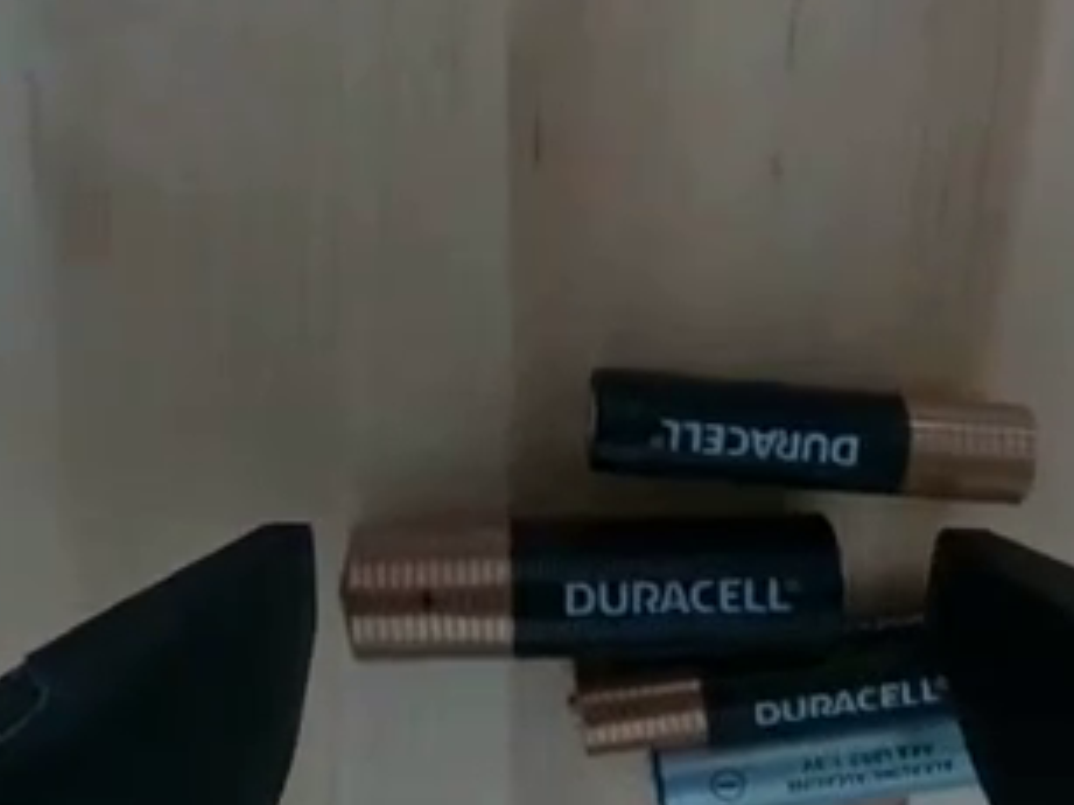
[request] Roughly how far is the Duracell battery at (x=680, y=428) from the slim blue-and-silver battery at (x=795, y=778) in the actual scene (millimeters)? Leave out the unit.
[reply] 39
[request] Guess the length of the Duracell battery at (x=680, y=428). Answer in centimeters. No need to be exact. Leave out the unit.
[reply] 4
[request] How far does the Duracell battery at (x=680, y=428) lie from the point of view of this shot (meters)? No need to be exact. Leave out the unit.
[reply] 0.11
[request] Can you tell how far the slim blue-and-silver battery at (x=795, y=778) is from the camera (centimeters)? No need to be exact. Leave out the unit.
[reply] 11
